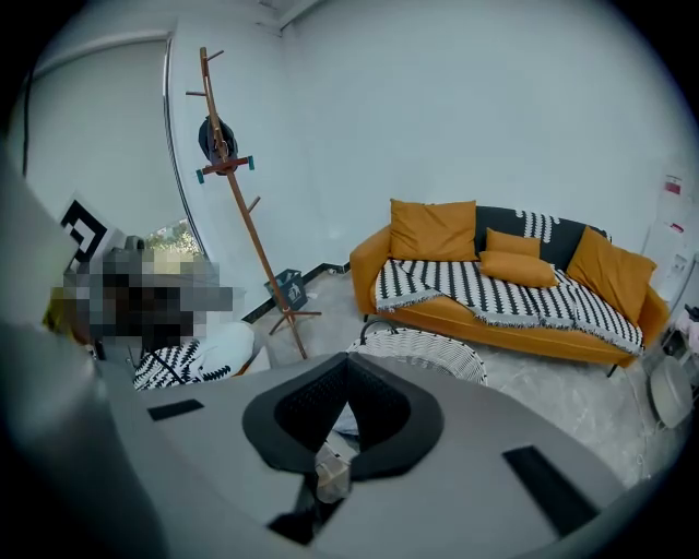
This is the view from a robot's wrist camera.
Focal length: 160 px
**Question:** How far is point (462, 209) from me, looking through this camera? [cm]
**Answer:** 81.6 centimeters

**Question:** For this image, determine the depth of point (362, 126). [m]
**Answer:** 0.953 meters

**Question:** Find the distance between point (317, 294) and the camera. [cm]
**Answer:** 145.6 centimeters

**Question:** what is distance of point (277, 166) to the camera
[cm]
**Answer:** 114.8 centimeters

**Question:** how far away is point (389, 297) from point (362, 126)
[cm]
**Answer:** 119.7 centimeters

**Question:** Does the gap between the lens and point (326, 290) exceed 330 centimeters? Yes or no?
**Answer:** no

